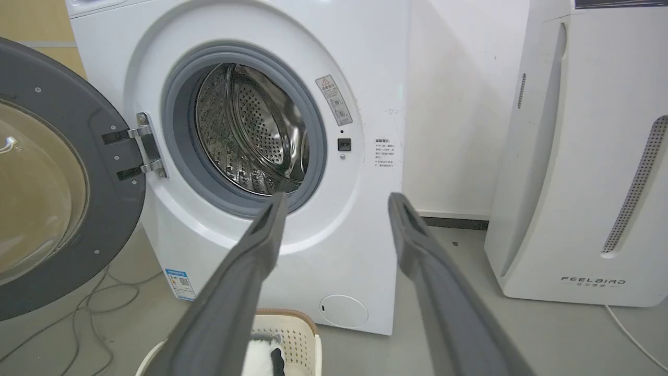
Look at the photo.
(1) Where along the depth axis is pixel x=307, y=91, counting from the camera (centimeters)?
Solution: Somewhere near 41.8 centimeters.
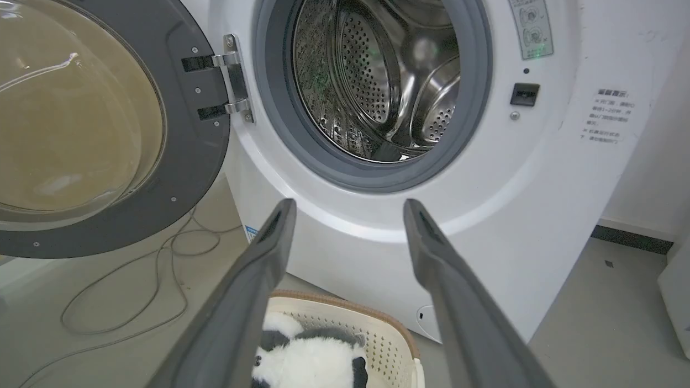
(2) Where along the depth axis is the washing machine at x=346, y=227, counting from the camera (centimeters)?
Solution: Somewhere near 47.9 centimeters.
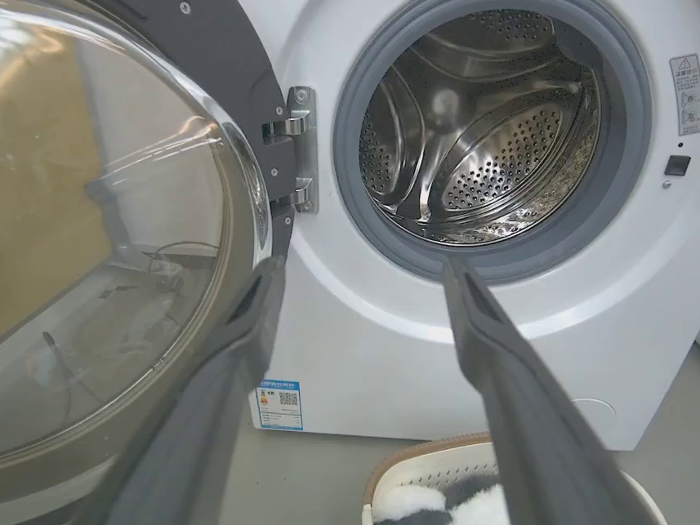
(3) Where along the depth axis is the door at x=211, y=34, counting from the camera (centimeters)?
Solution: Somewhere near 28.9 centimeters.
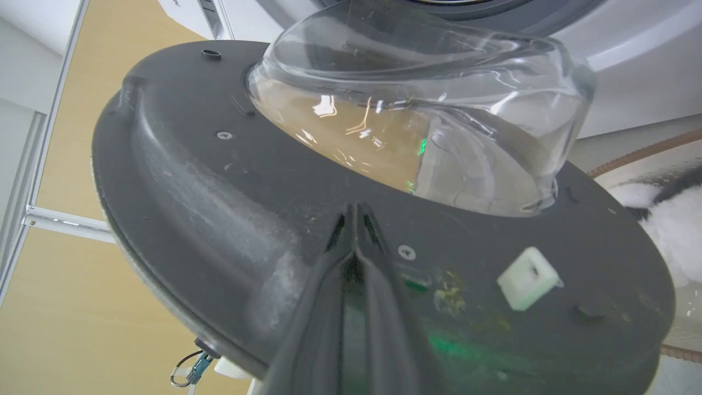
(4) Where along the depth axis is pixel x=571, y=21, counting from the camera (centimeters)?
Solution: Somewhere near 26.1 centimeters.
